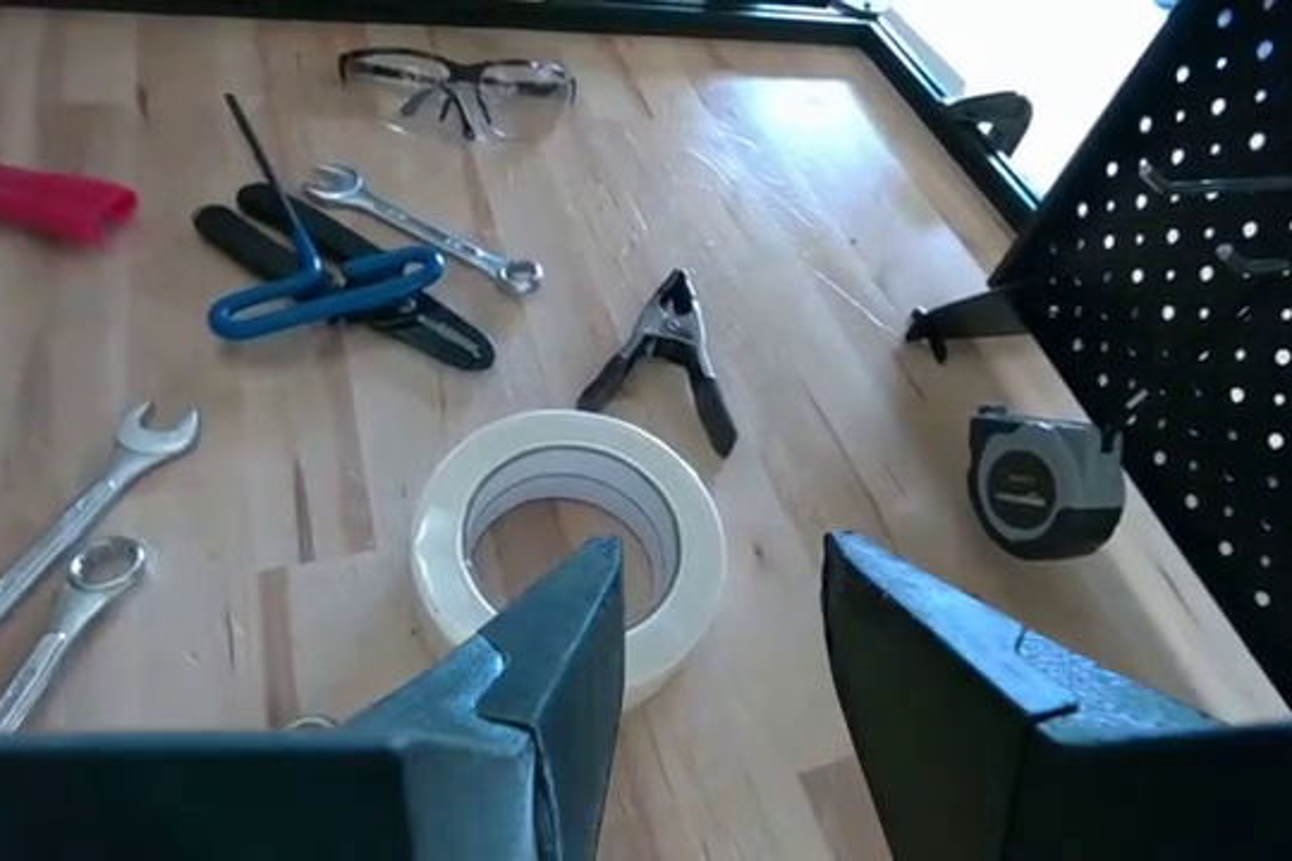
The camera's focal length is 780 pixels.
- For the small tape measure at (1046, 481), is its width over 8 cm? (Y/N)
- N.
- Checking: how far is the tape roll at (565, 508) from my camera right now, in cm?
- Around 33.0 cm.
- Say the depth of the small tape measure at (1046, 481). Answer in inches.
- Around 12.2 in.
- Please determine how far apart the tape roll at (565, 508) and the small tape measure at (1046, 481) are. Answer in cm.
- Around 19.7 cm.
